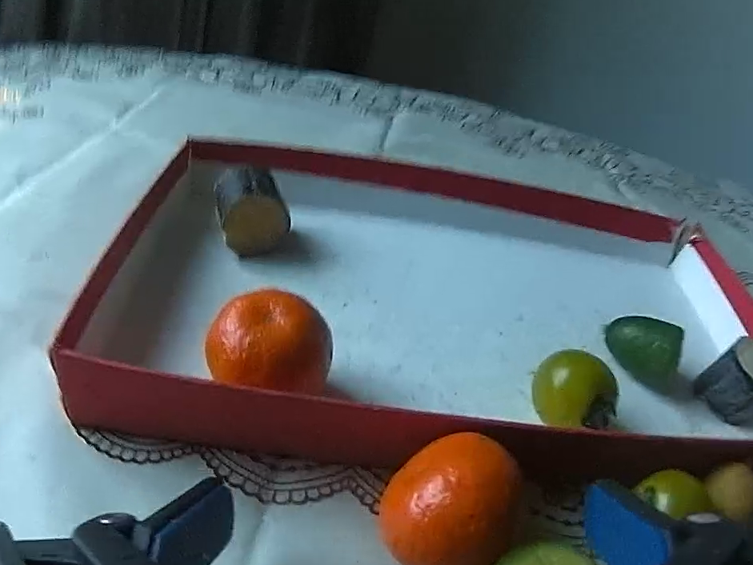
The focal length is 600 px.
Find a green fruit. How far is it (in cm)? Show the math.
Location: (572, 386)
Endpoints: (532, 387), (618, 389)
Size in pixels = sqrt((618 - 532)**2 + (389 - 387)**2) = 86 px
Real size ~ 3.3 cm
Distance = focal length * real size / size in pixels = 600 * 3.3 / 86 = 23.0 cm
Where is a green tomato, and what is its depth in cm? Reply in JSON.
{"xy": [674, 491], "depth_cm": 18.0}
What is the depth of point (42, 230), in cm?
26.0
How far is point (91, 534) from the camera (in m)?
0.087
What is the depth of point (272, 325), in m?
0.190
